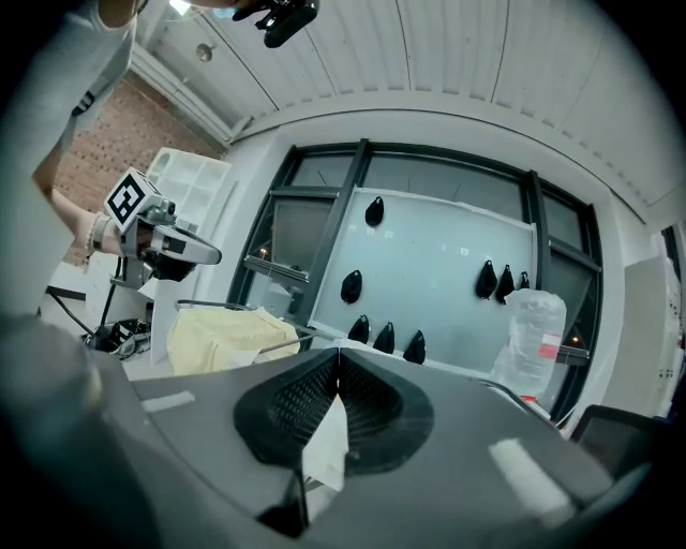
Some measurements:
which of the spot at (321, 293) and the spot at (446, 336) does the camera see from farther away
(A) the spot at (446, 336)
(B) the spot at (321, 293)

(B) the spot at (321, 293)

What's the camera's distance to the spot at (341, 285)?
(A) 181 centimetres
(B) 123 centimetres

(B) 123 centimetres

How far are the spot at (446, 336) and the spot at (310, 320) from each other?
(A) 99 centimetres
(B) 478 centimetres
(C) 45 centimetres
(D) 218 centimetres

(A) 99 centimetres

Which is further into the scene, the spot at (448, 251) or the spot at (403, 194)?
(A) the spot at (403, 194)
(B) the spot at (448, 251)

(A) the spot at (403, 194)

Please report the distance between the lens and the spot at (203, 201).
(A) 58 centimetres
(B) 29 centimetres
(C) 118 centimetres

(C) 118 centimetres

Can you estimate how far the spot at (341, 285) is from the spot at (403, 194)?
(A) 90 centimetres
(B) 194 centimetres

(A) 90 centimetres

